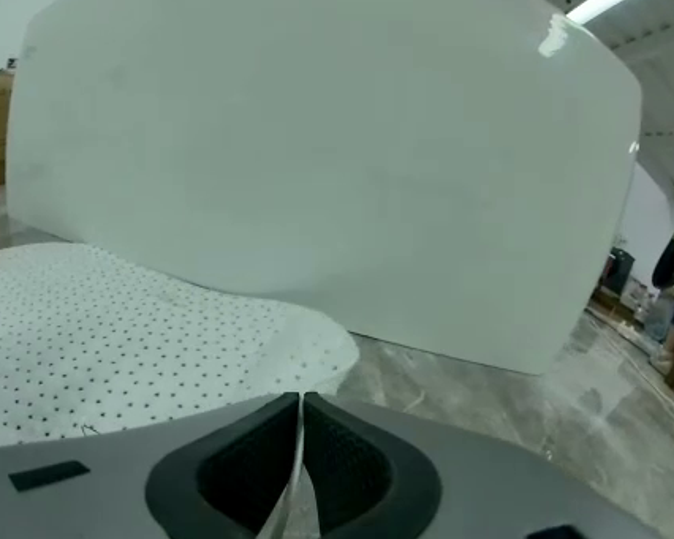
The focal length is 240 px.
Input: i need the depth for the point at 352,233
Use centimeters.
Output: ~28.3 cm
Input: Check: the point at 450,422 nearer than 17 cm to camera? (Y/N)
Output: N
Input: Based on this photo, what's the distance between the point at 416,356 and the point at 157,261? Use centimeters.
Output: ~40.7 cm
Input: Calculate the distance from the point at 230,128 to the point at 450,422. Use centimeters.
Output: ~42.1 cm
Input: What's the distance from my viewpoint to the point at 157,261? Use centimeters.
Output: ~30.3 cm
Input: the camera and the point at 363,130 less than 50 cm apart? (Y/N)
Output: Y
Input: Of the point at 416,356 and the point at 241,372, which one is farther from the camera?
Output: the point at 416,356
